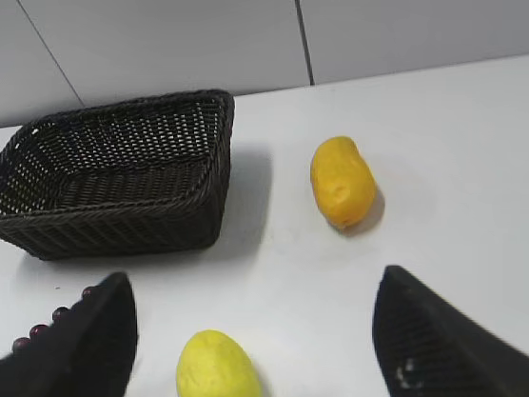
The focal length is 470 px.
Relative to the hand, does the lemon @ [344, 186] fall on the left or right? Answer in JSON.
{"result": "right"}
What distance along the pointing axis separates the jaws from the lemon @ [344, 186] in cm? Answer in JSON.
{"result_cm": 31.0}
